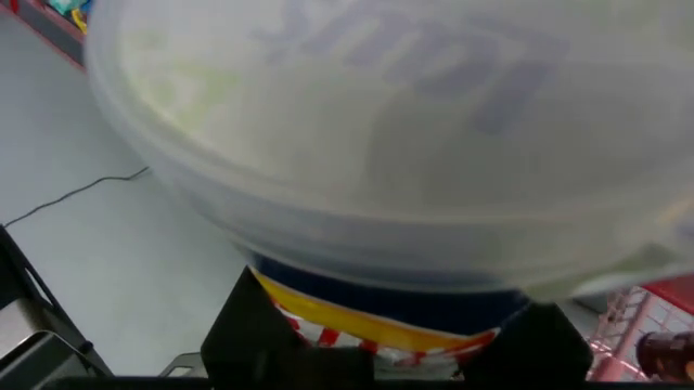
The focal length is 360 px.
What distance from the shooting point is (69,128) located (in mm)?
1541

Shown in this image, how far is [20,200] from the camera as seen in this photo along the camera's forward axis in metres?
1.439

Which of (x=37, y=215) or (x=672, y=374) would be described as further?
(x=37, y=215)

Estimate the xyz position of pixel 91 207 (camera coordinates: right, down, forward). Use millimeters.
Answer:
(-983, 45, 1380)

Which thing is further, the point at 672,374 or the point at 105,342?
the point at 105,342

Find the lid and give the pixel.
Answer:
(380, 130)

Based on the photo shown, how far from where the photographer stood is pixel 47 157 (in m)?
1.500

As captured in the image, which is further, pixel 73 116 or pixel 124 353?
pixel 73 116

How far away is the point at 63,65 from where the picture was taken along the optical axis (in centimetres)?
170.7

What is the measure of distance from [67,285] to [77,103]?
0.839 meters

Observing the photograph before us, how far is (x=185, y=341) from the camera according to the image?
110.1cm

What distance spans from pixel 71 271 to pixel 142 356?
1.525 feet

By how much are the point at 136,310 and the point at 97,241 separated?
34.3 cm

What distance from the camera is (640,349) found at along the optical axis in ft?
1.342

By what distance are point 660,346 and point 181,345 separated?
114.7cm

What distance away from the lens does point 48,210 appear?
140.9 centimetres

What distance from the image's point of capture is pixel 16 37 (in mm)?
1861

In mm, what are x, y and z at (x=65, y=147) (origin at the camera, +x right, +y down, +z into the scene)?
(-1181, -205, 1502)
